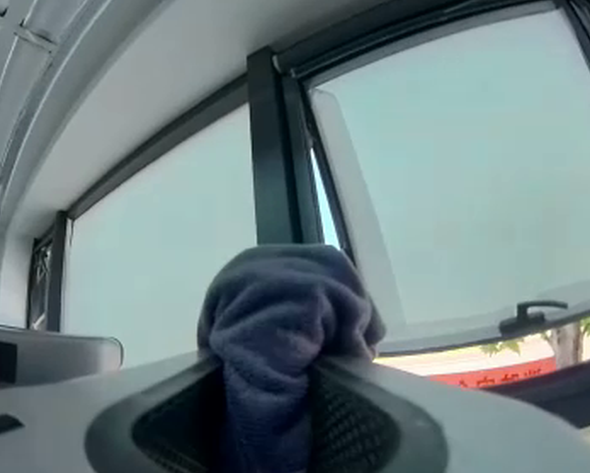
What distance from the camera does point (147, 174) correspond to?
0.962 metres

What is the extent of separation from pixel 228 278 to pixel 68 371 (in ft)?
0.382

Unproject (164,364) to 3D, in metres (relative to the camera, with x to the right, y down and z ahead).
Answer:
(-0.045, 0.046, 0.079)

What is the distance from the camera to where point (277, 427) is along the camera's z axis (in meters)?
0.086

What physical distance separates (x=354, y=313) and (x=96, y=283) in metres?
1.431

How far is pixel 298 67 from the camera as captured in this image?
0.562 m

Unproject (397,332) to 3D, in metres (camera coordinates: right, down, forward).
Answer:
(0.275, 0.259, 0.657)

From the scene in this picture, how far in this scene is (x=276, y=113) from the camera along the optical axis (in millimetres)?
533

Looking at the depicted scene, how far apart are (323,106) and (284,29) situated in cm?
23.7

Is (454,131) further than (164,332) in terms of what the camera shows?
No

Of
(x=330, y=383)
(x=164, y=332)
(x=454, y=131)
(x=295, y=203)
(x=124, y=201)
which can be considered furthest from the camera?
(x=124, y=201)

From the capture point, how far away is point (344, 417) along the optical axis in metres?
0.075

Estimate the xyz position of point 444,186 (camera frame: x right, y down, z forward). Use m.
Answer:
(0.368, -0.119, 0.582)

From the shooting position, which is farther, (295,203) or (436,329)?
(436,329)

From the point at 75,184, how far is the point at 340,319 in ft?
5.050

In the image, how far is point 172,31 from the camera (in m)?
0.507

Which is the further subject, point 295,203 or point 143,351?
point 143,351

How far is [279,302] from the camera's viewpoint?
0.096 metres

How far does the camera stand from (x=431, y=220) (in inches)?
23.74

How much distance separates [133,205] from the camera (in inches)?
38.93

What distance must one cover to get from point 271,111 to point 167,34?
0.371 metres

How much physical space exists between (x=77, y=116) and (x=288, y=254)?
41.22 inches

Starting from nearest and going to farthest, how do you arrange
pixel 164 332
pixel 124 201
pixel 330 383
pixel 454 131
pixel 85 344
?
pixel 330 383, pixel 85 344, pixel 454 131, pixel 164 332, pixel 124 201
